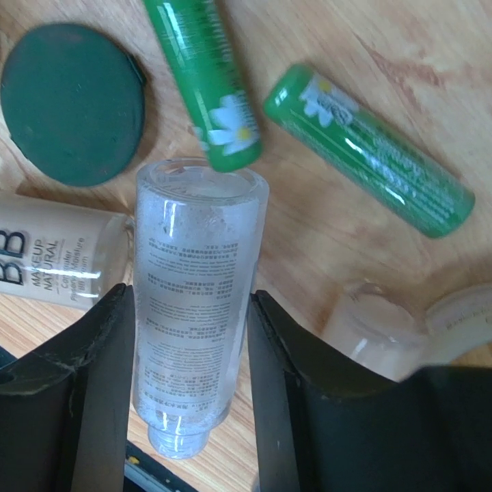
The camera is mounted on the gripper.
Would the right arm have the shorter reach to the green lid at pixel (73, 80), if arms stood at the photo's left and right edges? No.
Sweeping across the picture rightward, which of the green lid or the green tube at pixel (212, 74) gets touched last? The green tube.
